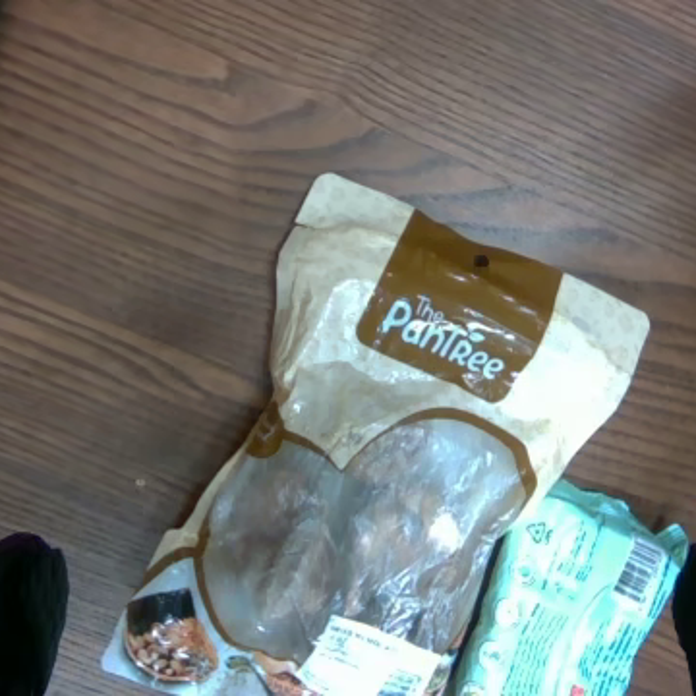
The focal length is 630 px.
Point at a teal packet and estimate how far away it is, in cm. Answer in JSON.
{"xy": [584, 571], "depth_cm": 26.9}
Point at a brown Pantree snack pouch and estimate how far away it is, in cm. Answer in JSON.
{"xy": [451, 356], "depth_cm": 25.1}
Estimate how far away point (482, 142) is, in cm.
27.6
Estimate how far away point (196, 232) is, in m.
0.269
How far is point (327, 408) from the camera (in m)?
0.242
